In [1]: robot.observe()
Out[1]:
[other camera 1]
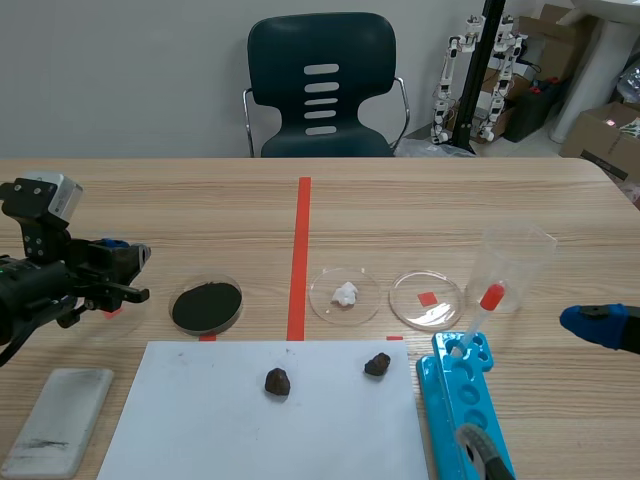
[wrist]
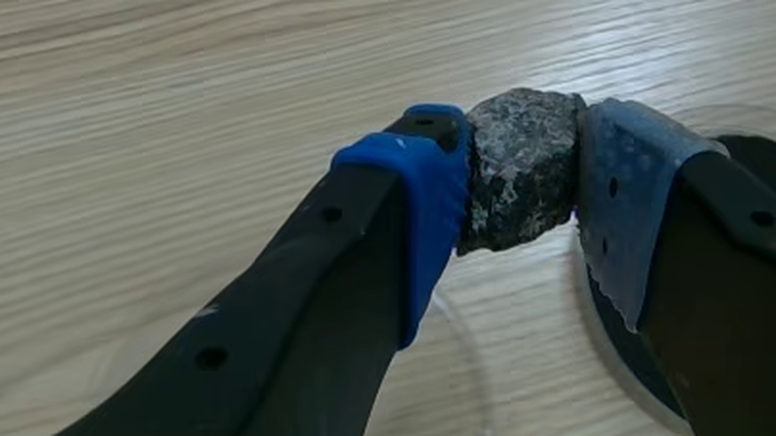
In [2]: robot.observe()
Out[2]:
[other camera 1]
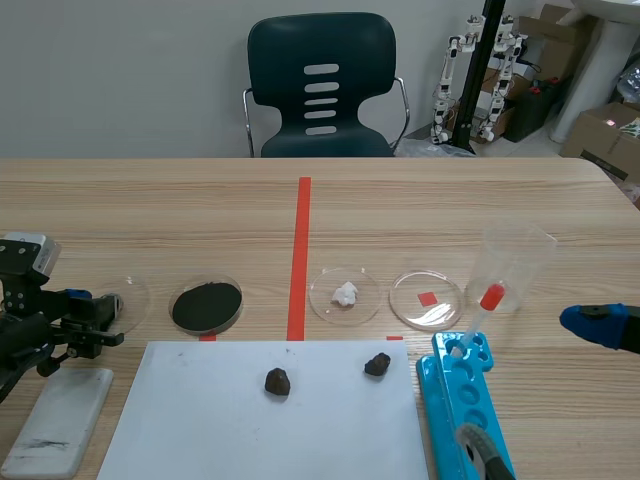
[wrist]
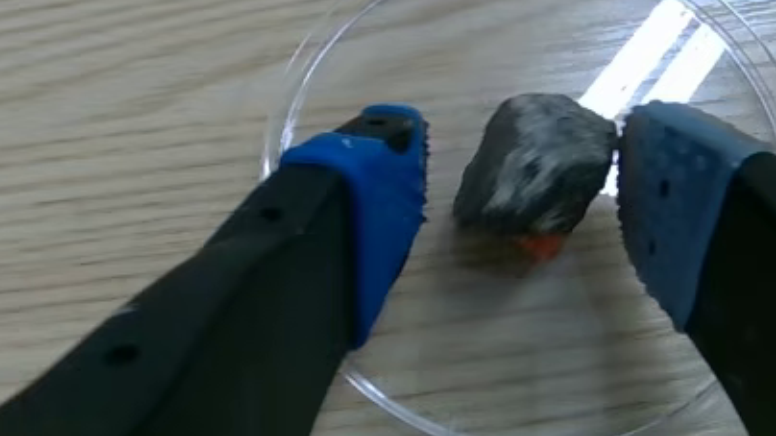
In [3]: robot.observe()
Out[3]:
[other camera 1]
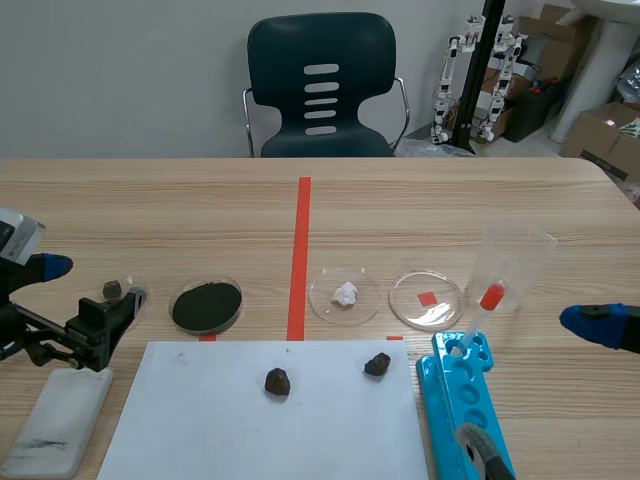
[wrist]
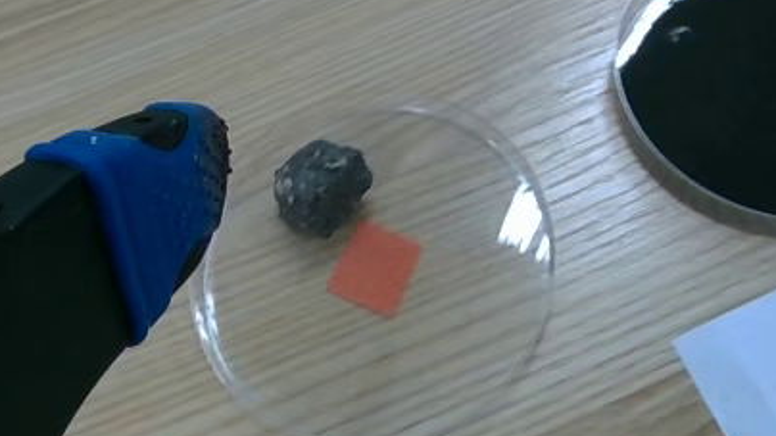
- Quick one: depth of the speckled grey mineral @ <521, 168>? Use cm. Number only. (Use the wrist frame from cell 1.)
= 13.0
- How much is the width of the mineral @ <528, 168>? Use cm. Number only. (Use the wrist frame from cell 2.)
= 2.2
